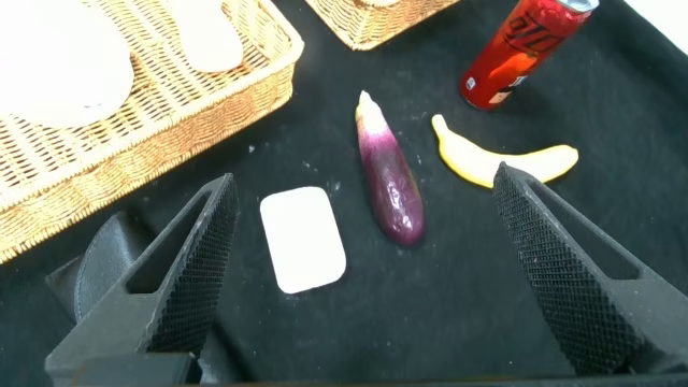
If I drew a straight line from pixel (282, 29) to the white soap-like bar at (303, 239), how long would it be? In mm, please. 193 millimeters.
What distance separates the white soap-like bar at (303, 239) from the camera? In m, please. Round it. 0.29 meters.
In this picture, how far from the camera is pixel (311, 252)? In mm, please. 290 millimeters.
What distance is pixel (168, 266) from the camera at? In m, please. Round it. 0.08 meters.
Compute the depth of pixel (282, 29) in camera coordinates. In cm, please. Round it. 32 centimeters.
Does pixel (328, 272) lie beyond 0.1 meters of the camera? Yes.
